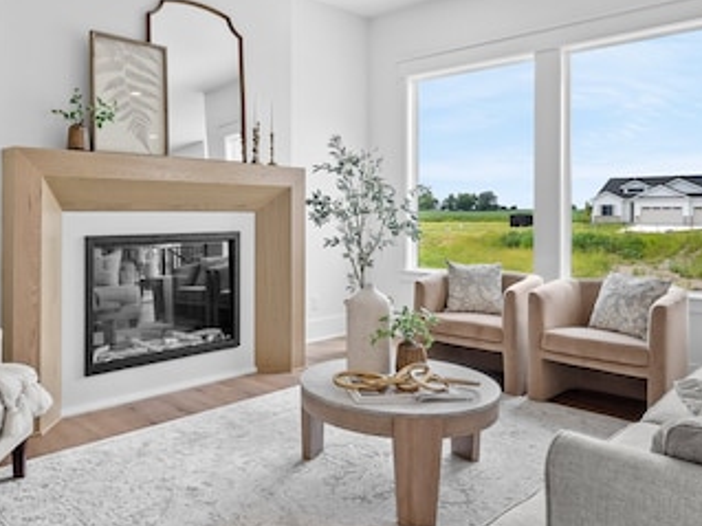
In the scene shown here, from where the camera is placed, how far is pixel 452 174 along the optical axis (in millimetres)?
5614

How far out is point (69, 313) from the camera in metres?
3.50

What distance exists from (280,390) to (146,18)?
2437 mm

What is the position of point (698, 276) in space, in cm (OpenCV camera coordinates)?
(224, 6, 435)

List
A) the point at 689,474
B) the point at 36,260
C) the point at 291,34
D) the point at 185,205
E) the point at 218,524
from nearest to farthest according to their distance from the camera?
the point at 689,474, the point at 218,524, the point at 36,260, the point at 185,205, the point at 291,34

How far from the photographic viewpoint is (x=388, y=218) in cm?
356

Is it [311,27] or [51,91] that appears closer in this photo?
[51,91]

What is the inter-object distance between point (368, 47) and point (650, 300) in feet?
11.3

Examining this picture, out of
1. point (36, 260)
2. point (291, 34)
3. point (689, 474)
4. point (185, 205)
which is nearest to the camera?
point (689, 474)

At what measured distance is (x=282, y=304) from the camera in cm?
450

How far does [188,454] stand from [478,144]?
11.7 feet

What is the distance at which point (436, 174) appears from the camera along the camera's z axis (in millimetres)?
5738

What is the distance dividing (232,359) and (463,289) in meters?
1.69

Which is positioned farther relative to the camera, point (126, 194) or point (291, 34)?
point (291, 34)

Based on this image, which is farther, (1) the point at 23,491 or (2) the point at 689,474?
(1) the point at 23,491

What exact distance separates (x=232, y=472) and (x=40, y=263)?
4.69 feet

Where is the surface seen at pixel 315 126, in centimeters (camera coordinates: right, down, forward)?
(-32, -121, 547)

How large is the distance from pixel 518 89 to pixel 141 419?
146 inches

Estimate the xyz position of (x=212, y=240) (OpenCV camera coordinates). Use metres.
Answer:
(-0.95, -0.16, 4.27)

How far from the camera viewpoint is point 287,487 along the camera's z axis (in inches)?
106

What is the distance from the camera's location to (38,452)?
9.83ft

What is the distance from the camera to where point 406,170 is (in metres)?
5.84

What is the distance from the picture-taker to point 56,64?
3288 millimetres
